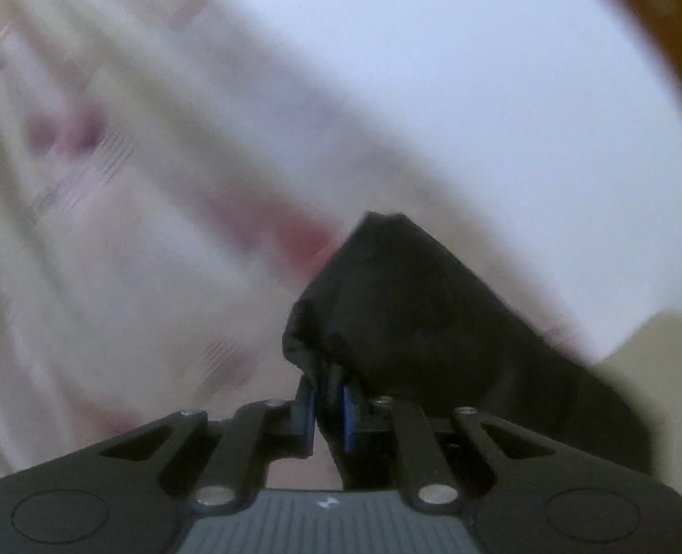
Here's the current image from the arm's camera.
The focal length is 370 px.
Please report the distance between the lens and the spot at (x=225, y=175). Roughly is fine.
45 centimetres

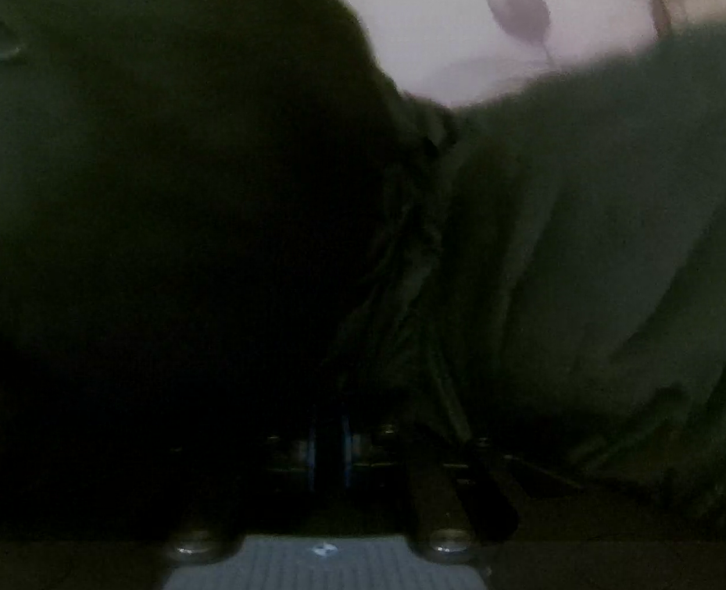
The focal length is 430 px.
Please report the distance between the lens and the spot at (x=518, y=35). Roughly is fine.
35 centimetres

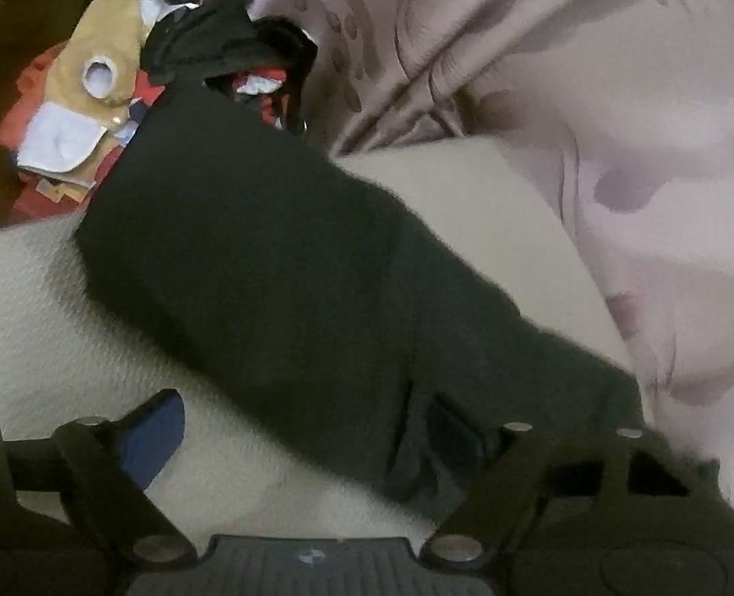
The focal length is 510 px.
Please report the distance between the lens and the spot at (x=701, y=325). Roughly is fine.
54 centimetres

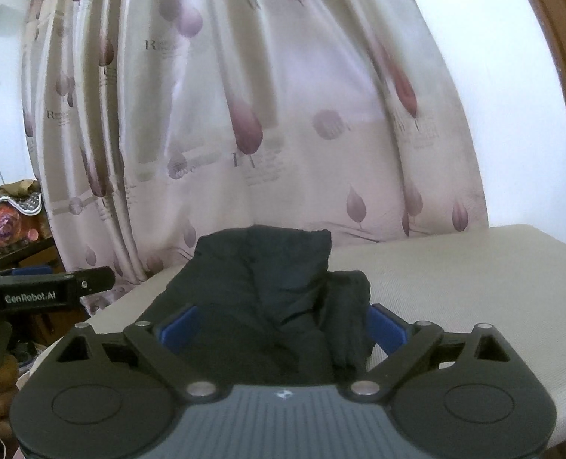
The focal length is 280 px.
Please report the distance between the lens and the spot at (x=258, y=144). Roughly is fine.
71 centimetres

